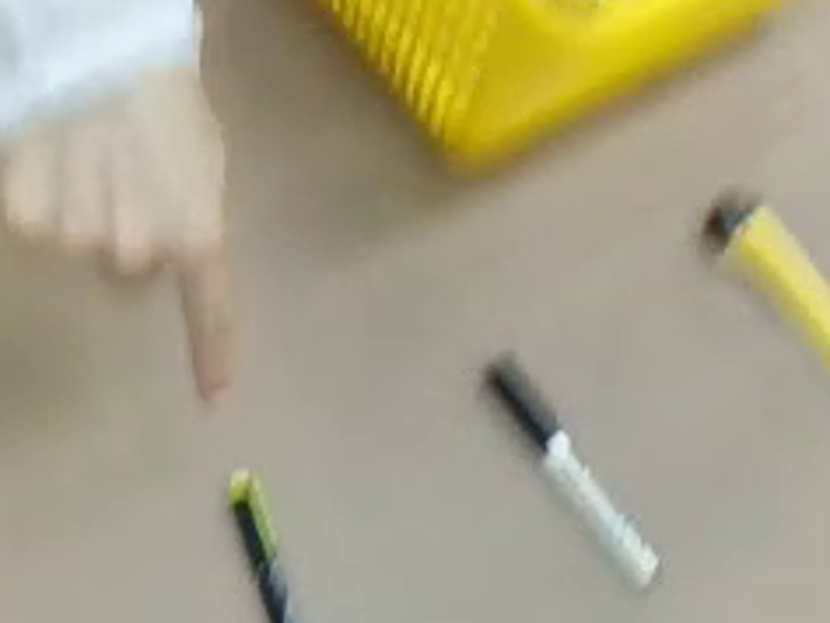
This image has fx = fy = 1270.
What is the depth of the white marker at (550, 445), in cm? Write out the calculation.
Actual size: about 13.6 cm
Opposite edges: (494, 366), (649, 582)
Size in the image = sqrt((649 - 494)^2 + (582 - 366)^2) = 266 px
Distance = focal length * actual size / size in the image = 1270 * 13.6 / 266 = 64.9 cm
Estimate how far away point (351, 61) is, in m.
0.695
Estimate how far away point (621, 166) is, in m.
0.697
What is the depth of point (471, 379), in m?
0.637
